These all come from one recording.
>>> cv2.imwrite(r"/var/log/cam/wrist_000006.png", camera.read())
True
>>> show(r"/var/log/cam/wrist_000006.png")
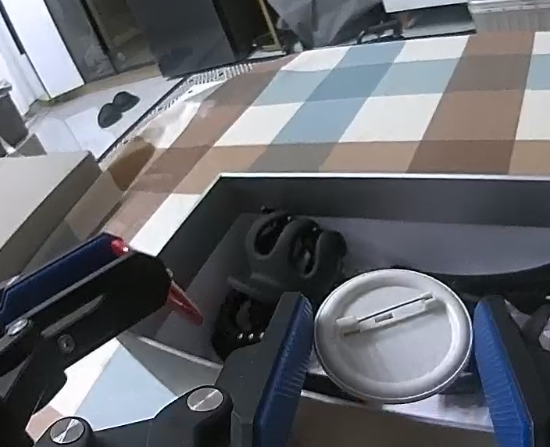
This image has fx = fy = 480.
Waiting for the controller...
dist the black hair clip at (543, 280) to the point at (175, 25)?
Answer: Around 2.123 metres
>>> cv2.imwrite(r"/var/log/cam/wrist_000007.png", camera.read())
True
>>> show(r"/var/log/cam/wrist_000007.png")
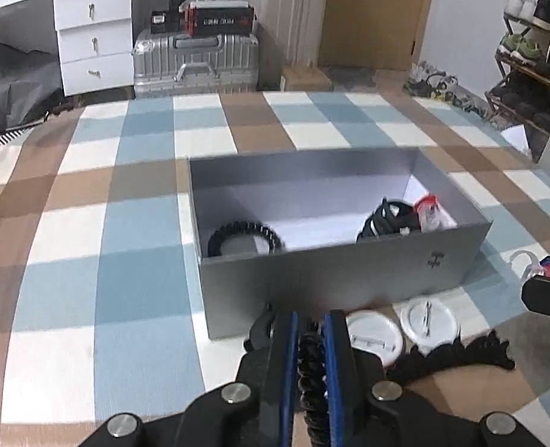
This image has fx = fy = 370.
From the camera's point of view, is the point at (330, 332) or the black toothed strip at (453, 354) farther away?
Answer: The black toothed strip at (453, 354)
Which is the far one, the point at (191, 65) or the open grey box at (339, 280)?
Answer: The point at (191, 65)
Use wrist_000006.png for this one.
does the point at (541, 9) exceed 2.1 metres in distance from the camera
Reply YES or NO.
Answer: NO
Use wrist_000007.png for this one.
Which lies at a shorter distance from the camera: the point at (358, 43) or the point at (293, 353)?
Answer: The point at (293, 353)
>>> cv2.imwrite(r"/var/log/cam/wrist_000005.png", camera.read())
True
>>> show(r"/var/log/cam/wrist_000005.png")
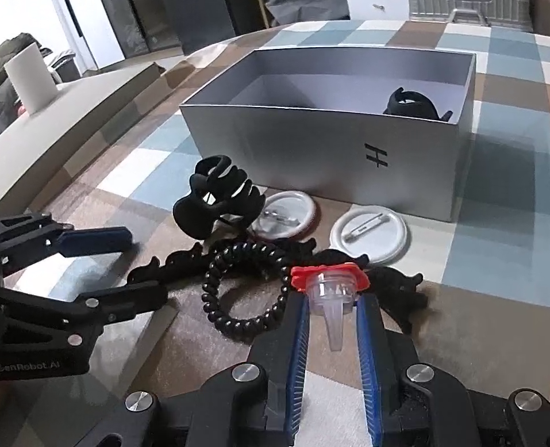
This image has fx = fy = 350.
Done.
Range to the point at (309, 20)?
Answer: Around 1.634 metres
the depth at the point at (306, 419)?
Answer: Around 0.134 metres
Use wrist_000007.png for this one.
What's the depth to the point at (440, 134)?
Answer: Around 0.463 metres
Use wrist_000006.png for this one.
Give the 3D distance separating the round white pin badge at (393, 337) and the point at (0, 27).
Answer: Around 3.428 metres
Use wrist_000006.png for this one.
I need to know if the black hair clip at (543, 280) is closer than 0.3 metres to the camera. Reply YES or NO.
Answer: YES
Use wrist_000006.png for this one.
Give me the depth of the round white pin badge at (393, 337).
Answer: Around 0.123 metres
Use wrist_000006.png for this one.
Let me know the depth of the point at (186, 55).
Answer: Around 2.098 metres
